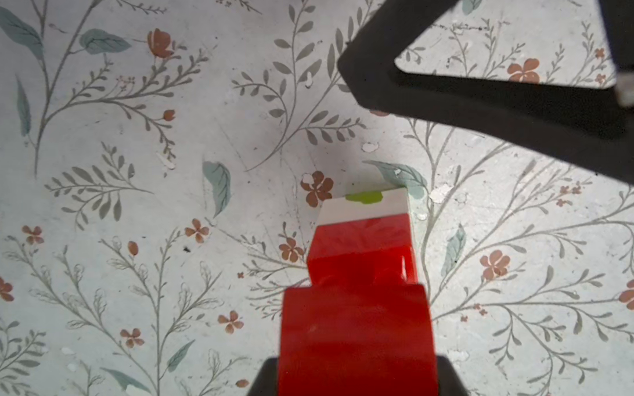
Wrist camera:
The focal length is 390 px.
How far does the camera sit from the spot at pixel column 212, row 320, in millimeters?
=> ~232 mm
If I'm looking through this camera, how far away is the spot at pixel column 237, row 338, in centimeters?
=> ~23.4 cm
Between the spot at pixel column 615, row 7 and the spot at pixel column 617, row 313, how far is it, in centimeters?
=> ~19.2 cm
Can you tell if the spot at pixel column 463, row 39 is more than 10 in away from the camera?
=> nope
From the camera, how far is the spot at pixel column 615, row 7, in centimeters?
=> ~4.8 cm
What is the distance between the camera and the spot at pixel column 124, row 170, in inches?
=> ~8.0 in
